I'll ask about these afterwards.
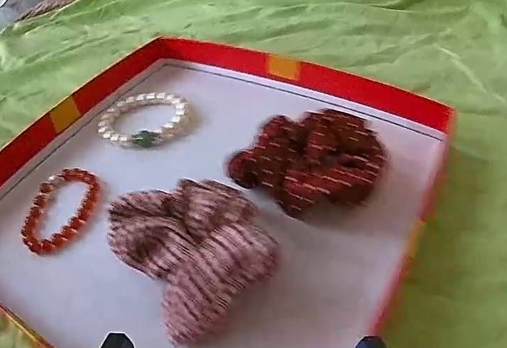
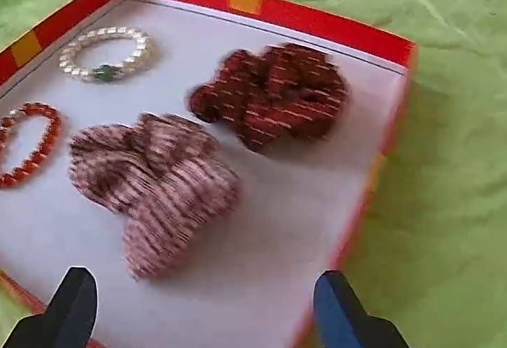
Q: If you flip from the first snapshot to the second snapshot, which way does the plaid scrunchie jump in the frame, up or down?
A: Up
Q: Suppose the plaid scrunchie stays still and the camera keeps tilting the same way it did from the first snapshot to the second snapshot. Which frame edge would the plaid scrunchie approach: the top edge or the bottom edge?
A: The top edge
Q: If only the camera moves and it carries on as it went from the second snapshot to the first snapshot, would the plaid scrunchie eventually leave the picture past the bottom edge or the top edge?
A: The bottom edge
